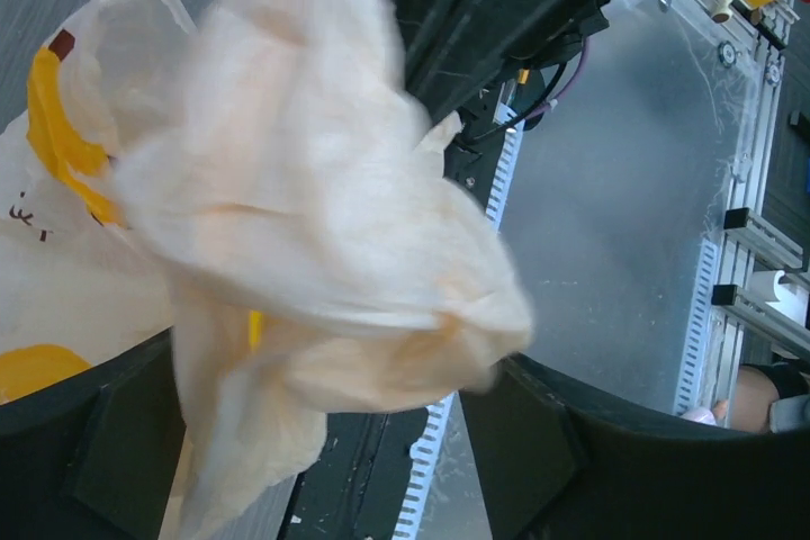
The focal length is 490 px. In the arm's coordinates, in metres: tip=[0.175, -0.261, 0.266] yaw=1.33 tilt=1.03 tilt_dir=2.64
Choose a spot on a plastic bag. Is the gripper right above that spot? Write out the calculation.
Plastic bag: at (296, 210)
Going straight down, the gripper lands at: (323, 331)
Gap right in the image ≈ -0.027 m
Gap up in the image ≈ 0.023 m
Image right, in the arm's axes = (cos(yaw), sin(yaw)) = (cos(1.33), sin(1.33)) = (0.238, 0.971)
Image up, in the arm's axes = (-sin(yaw), cos(yaw)) = (-0.971, 0.238)
Move = gap right * image right + gap up * image up = -0.027 * (0.238, 0.971) + 0.023 * (-0.971, 0.238) = (-0.029, -0.021) m
New position = tip + move = (0.175, -0.261) + (-0.029, -0.021) = (0.146, -0.282) m
Length of the move = sqrt((-0.029)^2 + (-0.021)^2) = 0.036 m
Lined up (within 0.02 m)? 0.036 >= 0.02, so no
